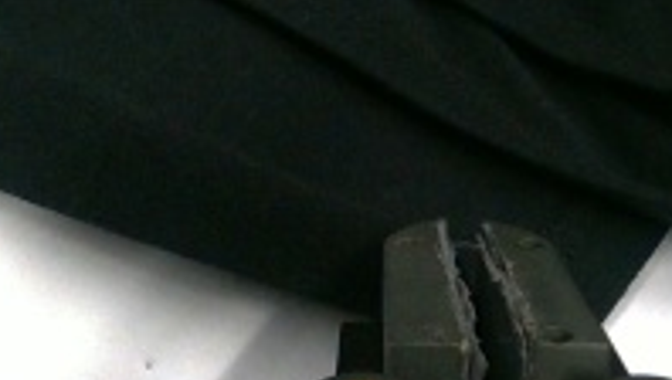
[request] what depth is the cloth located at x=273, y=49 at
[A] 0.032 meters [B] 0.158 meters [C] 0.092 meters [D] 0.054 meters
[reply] [B] 0.158 meters
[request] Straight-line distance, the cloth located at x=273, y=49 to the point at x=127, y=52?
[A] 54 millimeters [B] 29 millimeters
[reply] [B] 29 millimeters
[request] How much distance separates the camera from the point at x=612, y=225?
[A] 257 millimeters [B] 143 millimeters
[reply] [B] 143 millimeters
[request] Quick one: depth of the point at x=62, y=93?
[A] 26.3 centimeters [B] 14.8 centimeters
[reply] [B] 14.8 centimeters
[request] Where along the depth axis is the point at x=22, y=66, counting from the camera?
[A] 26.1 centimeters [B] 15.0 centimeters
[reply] [B] 15.0 centimeters
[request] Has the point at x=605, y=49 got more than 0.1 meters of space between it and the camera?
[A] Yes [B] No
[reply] [A] Yes
